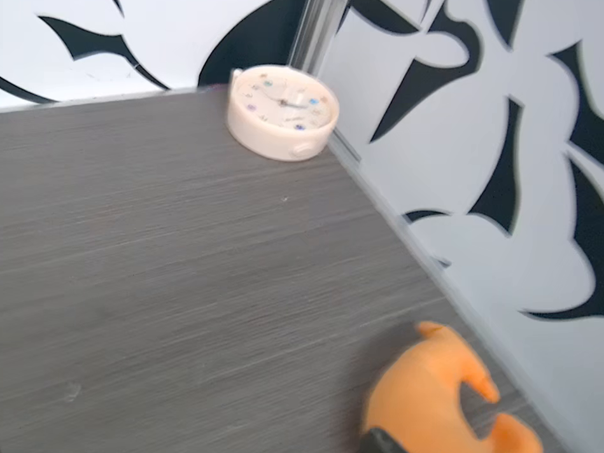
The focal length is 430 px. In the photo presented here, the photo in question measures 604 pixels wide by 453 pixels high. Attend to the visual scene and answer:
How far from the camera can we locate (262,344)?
329mm

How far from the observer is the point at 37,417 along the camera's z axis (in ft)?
0.809

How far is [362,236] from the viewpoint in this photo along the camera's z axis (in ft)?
1.426

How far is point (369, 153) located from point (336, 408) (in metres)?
0.314

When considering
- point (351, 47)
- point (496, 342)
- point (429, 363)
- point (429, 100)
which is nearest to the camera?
point (429, 363)

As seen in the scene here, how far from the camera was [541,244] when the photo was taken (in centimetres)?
41.5

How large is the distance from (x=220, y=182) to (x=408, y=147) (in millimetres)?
213

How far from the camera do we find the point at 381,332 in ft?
1.220

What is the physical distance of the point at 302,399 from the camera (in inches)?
12.39

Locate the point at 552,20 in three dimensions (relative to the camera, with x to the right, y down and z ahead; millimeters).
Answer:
(178, -145, 365)

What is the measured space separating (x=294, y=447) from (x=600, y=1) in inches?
13.62

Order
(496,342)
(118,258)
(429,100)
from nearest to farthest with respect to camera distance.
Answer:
(118,258) < (496,342) < (429,100)

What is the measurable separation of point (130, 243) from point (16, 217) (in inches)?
4.04

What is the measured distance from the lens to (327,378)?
1.083 feet

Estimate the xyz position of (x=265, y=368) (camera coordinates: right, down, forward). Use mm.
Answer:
(-29, 95, 319)

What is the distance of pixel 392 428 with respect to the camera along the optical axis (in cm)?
27.7

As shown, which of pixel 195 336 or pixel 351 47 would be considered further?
pixel 351 47

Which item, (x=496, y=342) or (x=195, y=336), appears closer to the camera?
(x=195, y=336)

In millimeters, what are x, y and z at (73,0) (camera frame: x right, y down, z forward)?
(-233, -219, 386)

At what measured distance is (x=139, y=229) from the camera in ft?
1.169

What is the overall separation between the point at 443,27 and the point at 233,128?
220 millimetres

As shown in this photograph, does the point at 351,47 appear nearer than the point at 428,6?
No

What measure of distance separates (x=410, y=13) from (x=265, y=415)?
0.383 metres
